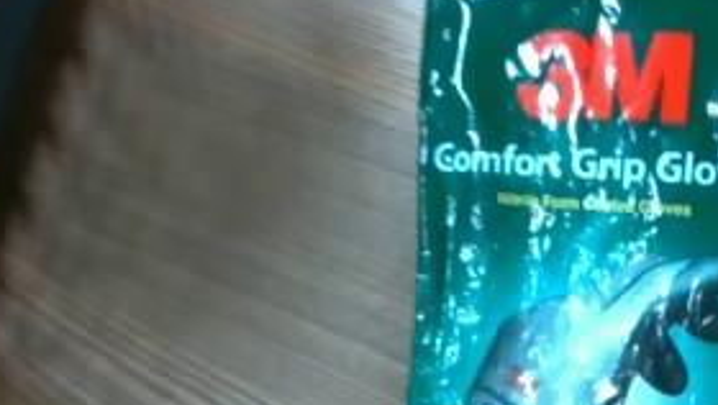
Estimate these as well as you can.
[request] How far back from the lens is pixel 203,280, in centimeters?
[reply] 35.2 centimeters.
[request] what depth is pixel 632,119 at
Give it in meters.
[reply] 0.262 meters.
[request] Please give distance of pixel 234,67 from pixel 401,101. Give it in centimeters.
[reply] 7.5 centimeters.
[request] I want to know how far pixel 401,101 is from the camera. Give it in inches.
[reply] 12.5 inches.
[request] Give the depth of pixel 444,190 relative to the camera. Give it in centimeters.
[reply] 29.0 centimeters.
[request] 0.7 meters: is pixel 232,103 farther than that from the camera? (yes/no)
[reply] No.
